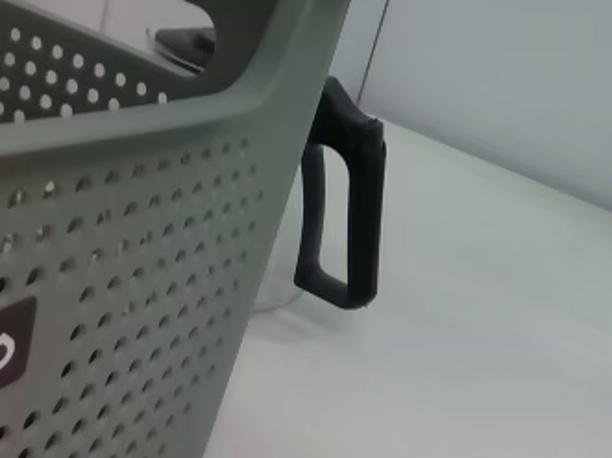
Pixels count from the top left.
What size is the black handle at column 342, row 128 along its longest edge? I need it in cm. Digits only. 10.0
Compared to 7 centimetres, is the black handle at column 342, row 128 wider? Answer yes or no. No.
